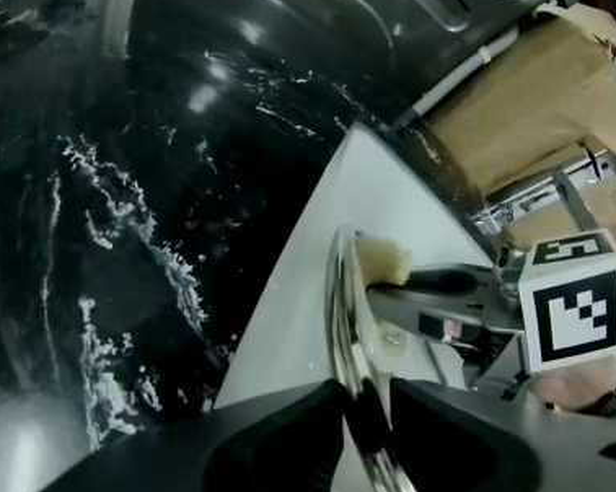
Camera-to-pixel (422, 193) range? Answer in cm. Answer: Approximately 23.4 cm
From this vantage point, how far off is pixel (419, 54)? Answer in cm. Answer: Approximately 30.0 cm
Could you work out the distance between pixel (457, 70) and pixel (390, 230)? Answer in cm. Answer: Approximately 30.1 cm
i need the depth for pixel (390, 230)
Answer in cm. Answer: Approximately 28.3 cm
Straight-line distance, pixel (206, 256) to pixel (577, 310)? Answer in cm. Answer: Approximately 17.4 cm
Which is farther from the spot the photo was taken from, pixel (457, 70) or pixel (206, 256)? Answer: Pixel (457, 70)
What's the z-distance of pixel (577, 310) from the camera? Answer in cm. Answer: Approximately 7.9 cm
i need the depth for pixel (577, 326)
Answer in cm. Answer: Approximately 7.9 cm
